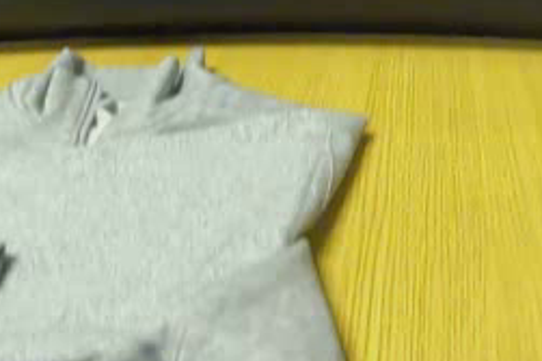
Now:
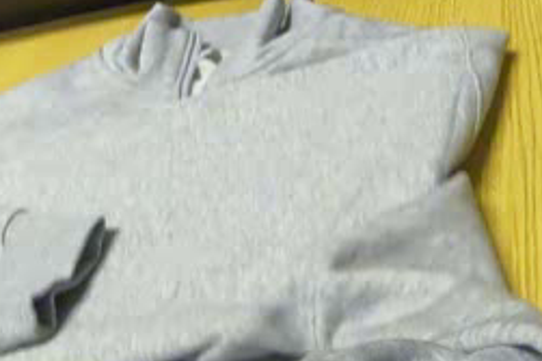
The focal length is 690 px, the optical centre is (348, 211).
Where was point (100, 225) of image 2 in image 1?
[1, 251]
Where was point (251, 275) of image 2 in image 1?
[127, 307]
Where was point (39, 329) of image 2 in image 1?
out of view
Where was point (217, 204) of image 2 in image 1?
[102, 244]
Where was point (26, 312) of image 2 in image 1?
out of view
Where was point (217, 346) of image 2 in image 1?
out of view
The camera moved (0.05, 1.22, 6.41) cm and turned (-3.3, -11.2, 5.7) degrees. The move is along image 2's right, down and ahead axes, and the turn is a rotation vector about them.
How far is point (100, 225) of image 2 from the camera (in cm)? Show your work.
Match in image 1: (1, 251)
Lens distortion: too large to triangulate
Depth by eye ~ 30.3 cm
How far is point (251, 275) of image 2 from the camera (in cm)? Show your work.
Match in image 1: (127, 307)
Lens distortion: too large to triangulate
Depth by eye ~ 26.5 cm
